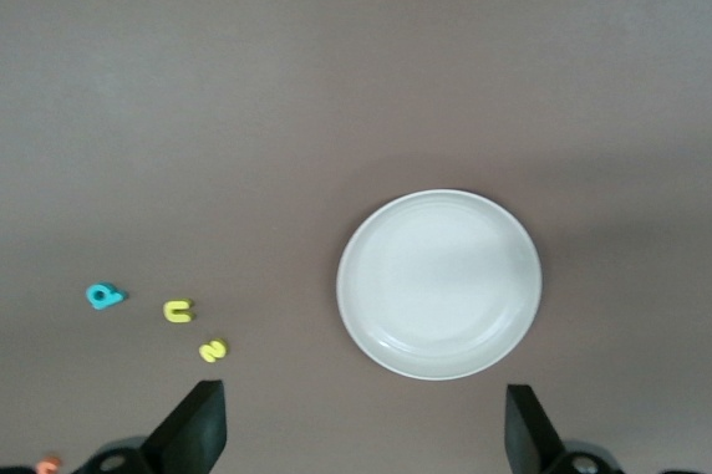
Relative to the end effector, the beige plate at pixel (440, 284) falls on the right.
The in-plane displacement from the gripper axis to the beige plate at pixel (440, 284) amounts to 53 millimetres to the right and 43 millimetres down.
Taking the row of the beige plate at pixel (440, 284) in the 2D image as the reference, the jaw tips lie below it.
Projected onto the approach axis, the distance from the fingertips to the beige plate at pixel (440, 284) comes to 321 millimetres.
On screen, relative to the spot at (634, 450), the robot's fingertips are higher.
